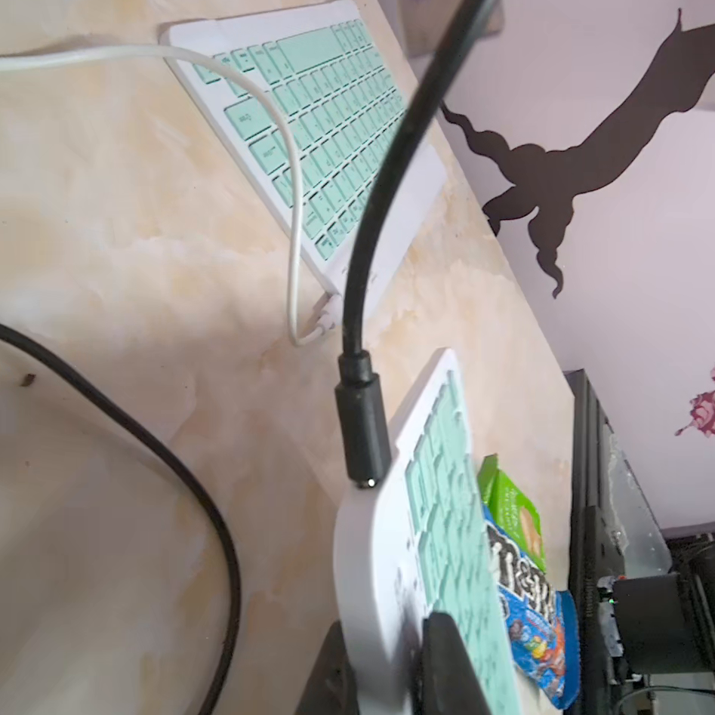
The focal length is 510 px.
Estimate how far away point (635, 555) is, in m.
0.559
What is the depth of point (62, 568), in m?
0.125
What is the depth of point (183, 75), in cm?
21.8
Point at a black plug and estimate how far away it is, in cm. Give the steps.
Position in the image: (360, 393)
Edges: (353, 354), (372, 487)
Size in pixels = sqrt((372 - 353)**2 + (487 - 354)**2) = 134 px
Actual size ~ 2.2 cm
Depth = focal length * actual size / size in pixels = 510 * 2.2 / 134 = 8.4 cm
